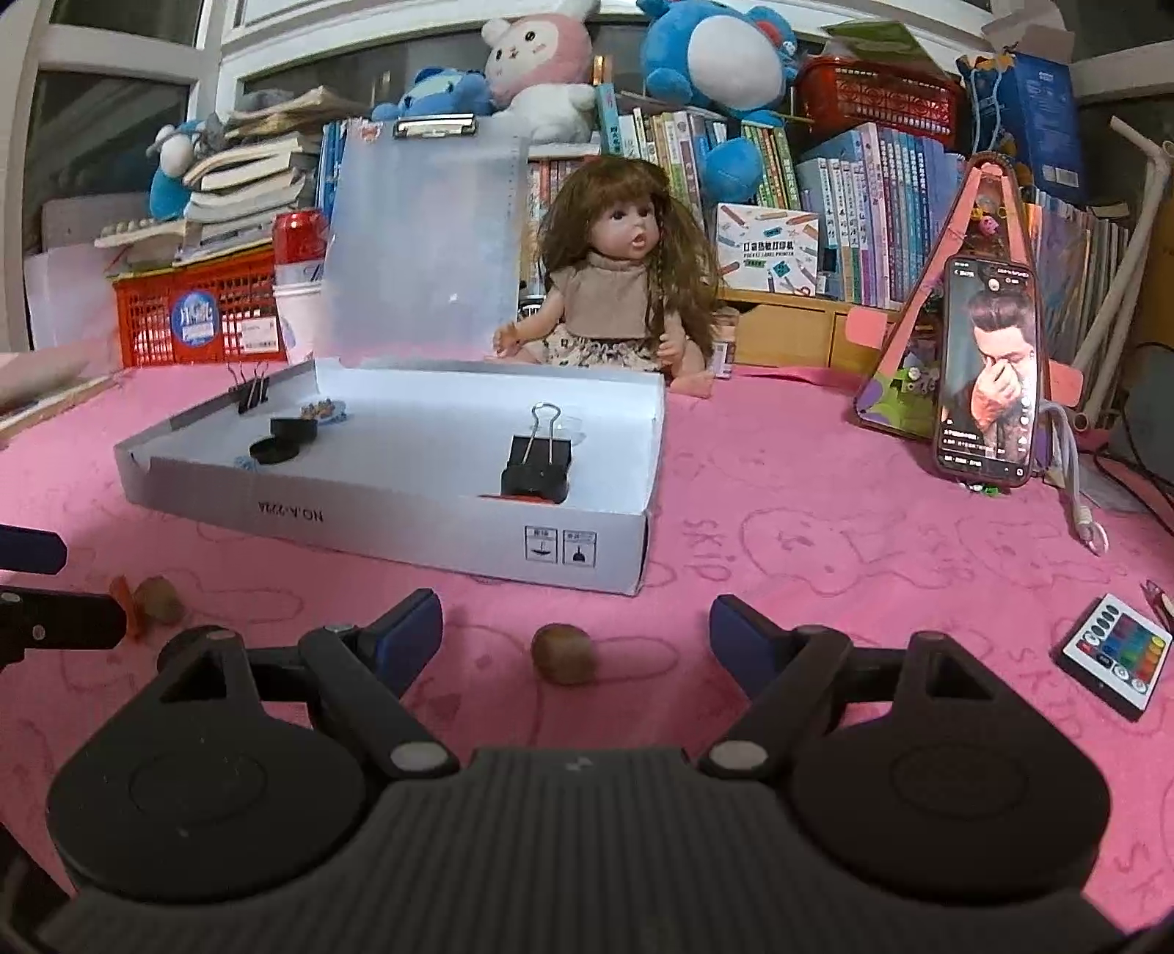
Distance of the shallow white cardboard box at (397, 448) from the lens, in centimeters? I'd estimate 33.4 centimeters.
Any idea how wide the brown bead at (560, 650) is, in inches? Around 0.8 inches, I'd say.
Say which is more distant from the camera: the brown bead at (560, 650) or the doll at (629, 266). The doll, by depth.
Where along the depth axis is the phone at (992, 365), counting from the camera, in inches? The depth is 12.1 inches.
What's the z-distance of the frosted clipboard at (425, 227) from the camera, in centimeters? It's roughly 55.1 centimeters from the lens.
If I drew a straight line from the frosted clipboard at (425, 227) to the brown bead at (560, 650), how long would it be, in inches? About 21.0 inches, straight-line.
